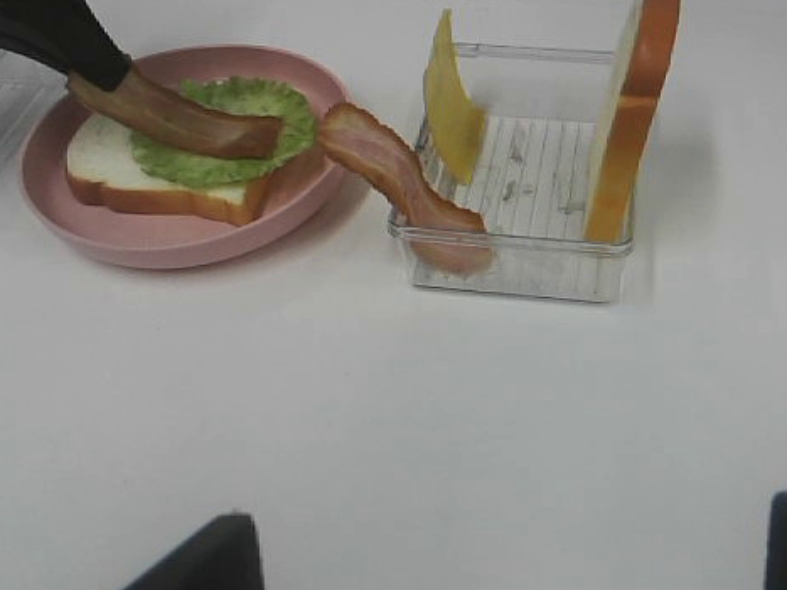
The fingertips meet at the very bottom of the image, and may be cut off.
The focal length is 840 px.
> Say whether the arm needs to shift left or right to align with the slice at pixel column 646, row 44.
Right, I think.
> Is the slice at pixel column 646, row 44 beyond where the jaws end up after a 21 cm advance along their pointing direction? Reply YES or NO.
YES
